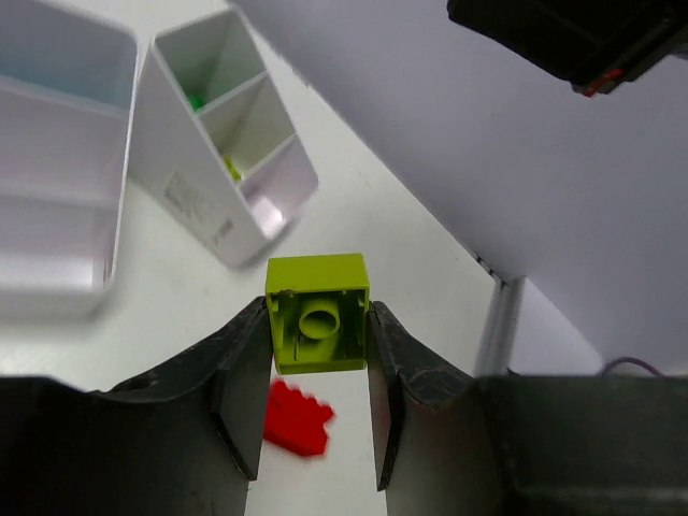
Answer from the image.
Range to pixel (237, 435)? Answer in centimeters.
8.9 cm

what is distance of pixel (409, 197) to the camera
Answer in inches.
23.3 in

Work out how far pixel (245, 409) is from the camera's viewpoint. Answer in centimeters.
9.8 cm

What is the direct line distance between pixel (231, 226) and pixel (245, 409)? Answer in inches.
10.2 in

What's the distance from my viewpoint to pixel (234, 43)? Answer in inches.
13.4 in

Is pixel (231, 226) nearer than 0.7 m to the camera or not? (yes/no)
yes

